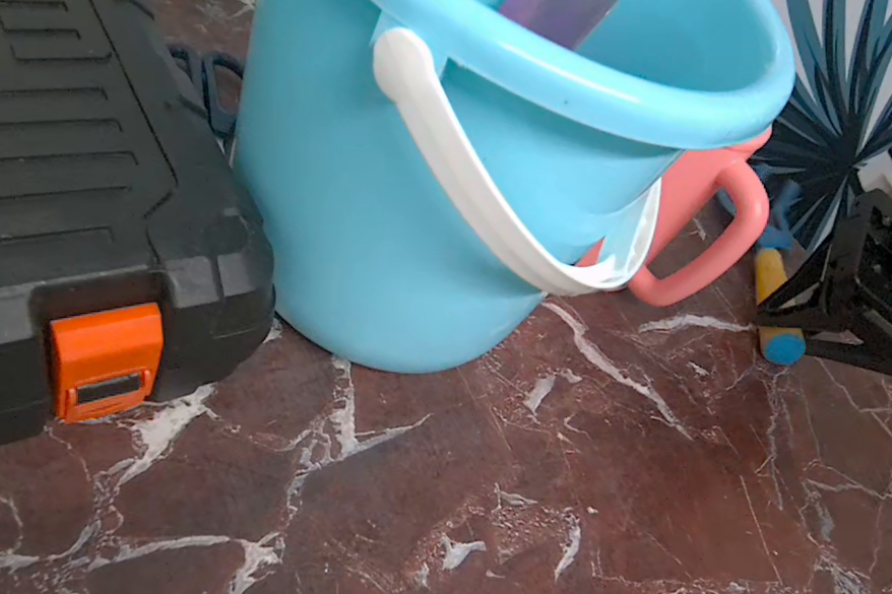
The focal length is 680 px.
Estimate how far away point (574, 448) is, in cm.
36.8
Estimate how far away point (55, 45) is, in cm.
27.8
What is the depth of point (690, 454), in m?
0.40
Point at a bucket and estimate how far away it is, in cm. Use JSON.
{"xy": [347, 240], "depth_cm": 27.6}
